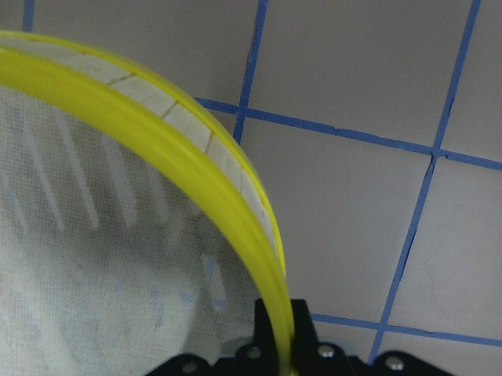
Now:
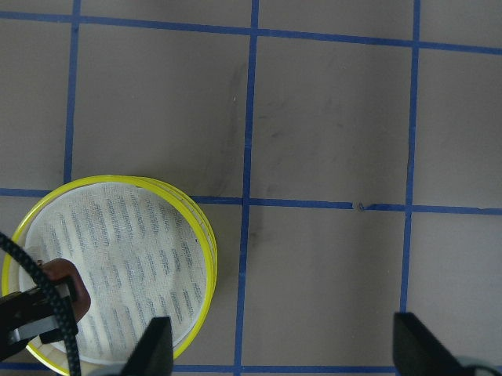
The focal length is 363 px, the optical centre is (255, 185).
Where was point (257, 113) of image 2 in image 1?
out of view
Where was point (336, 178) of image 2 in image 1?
[150, 54]
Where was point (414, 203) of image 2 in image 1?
[250, 106]
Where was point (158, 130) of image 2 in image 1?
out of view
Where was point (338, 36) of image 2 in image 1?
out of view
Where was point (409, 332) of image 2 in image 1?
on the gripper
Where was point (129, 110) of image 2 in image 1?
out of view
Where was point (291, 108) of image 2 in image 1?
out of view
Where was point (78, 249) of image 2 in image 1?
out of view
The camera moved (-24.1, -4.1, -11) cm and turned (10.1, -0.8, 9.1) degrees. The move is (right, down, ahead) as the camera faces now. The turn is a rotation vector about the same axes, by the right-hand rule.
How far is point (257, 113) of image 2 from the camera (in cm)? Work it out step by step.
In image 1: out of view, so can't triangulate
Estimated depth ≈ 51.3 cm
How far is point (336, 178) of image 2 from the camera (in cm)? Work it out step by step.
In image 1: (150, 54)
Lens distortion: small
Without the rotation = (150, 54) rotated by (-10.1, 0.8, -9.1) degrees = (146, 139)
Shift in x = 146 - 336 = -190 px
Pixels from centre = 146 - 255 = -109 px
Depth = (focal length × move right - pixels from centre × move ahead) / shift = (363 × (-24.1) - (-109) × (-11)) / (-190) = (-8748.3 - 1199) / (-190) = -9947.3 / (-190) = 52.4 cm
